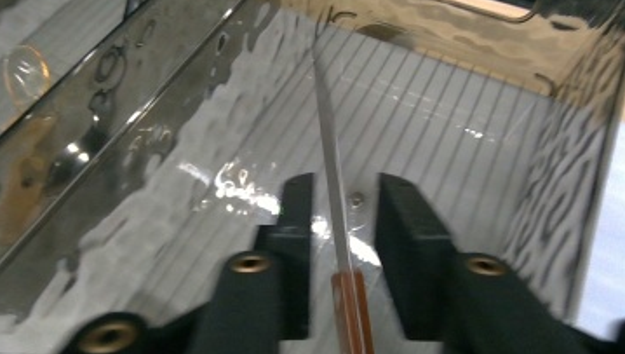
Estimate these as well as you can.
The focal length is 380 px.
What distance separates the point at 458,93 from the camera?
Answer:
The range from the camera to the point at 458,93 is 22.8 centimeters.
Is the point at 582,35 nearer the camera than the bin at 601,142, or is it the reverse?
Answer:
Out of the point at 582,35 and the bin at 601,142, closest to the camera is the bin at 601,142.
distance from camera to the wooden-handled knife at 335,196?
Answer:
The scene depth at the wooden-handled knife at 335,196 is 20.0 centimeters.
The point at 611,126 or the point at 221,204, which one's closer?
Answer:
The point at 221,204 and the point at 611,126 differ in depth, and the closer of them is the point at 611,126.
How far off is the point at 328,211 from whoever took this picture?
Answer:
Measured from the camera, the point at 328,211 is 19.7 centimeters away.
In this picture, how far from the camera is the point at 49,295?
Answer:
From the lens, the point at 49,295 is about 13.4 centimeters away.
